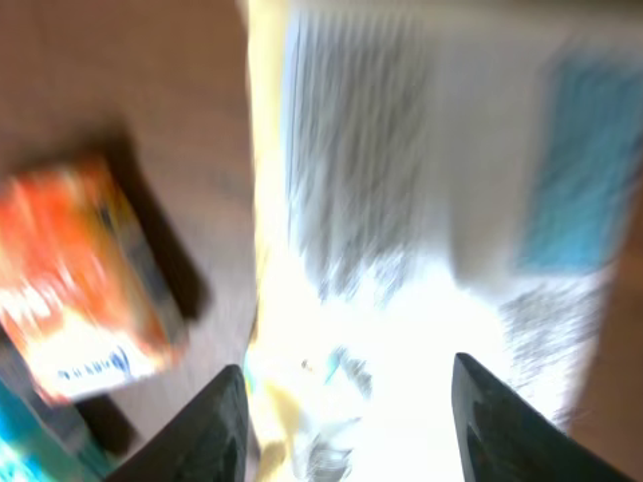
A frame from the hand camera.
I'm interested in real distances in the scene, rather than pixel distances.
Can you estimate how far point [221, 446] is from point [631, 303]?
About 6.4 inches, straight-line.
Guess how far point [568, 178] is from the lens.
It's about 4.7 inches away.
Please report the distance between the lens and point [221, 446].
Approximately 3.0 inches.
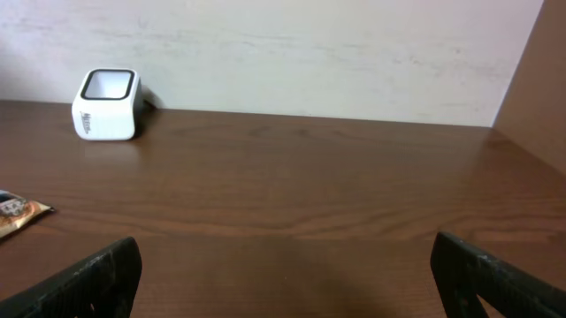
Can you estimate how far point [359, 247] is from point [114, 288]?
About 11.0 inches, straight-line.
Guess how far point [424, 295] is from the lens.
It's about 10.6 inches away.
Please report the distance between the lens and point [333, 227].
Approximately 13.4 inches.
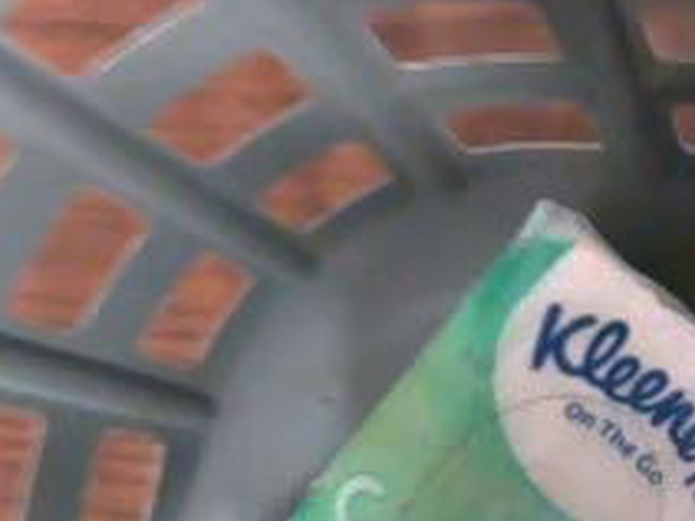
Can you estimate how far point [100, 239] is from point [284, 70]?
About 1.2 inches, straight-line.
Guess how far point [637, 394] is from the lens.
It's about 4.3 inches away.
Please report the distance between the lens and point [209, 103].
Approximately 4.6 inches.
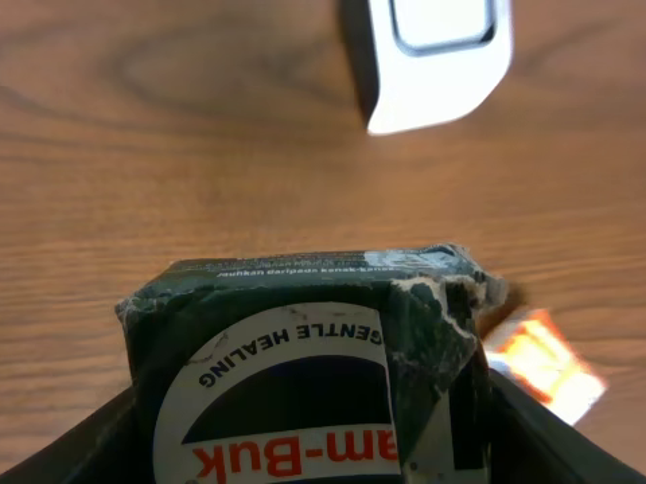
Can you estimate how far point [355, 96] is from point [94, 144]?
About 7.0 inches, straight-line.
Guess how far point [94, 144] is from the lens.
It's about 10.7 inches away.
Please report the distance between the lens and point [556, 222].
Approximately 13.4 inches.
